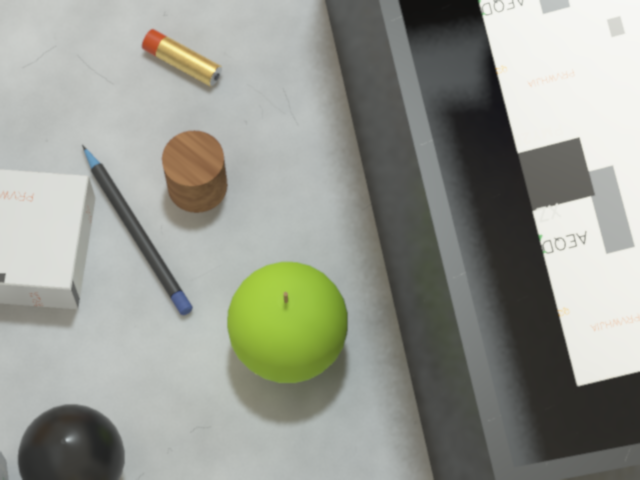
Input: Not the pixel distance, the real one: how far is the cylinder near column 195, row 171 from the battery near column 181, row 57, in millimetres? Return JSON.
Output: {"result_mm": 92}
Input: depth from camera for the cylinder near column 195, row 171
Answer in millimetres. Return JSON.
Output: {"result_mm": 958}
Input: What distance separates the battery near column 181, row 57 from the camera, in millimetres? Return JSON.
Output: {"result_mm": 1015}
